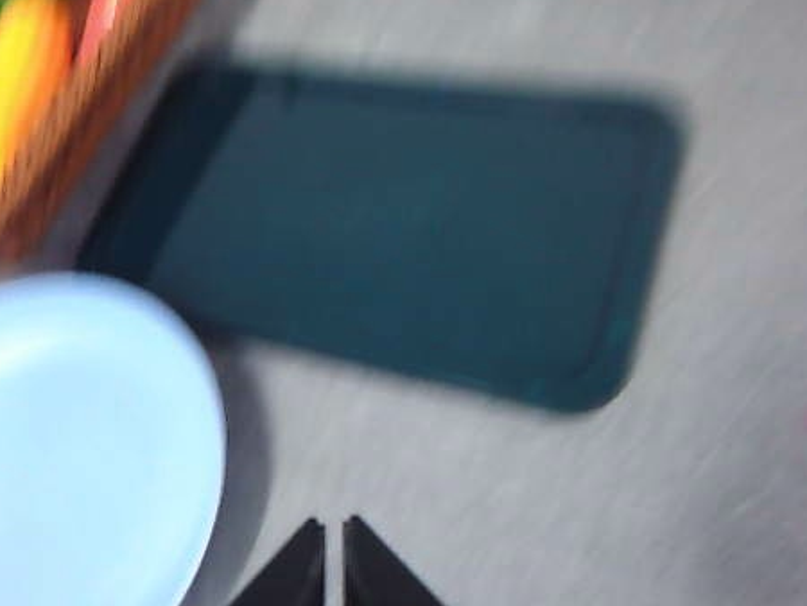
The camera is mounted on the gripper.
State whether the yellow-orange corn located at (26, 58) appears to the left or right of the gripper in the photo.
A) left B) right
A
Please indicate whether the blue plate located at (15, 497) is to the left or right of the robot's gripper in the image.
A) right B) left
B
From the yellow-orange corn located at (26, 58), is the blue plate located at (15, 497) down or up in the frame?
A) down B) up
A
